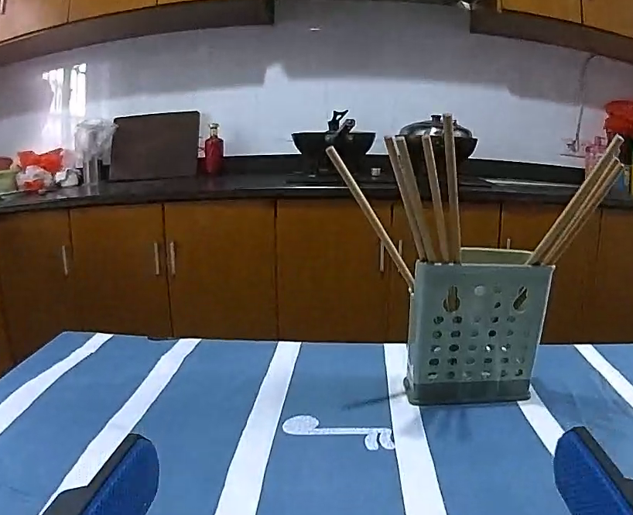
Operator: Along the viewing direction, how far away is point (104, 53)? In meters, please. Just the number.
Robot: 1.99
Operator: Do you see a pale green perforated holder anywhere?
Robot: yes
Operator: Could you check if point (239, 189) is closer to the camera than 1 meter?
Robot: no
